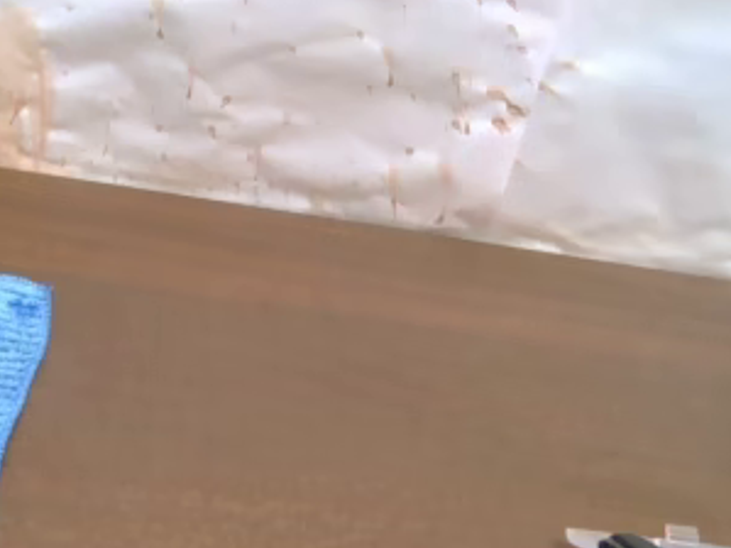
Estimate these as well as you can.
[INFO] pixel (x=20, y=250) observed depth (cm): 47.0
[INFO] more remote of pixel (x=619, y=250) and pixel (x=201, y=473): pixel (x=619, y=250)
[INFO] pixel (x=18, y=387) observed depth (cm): 35.6
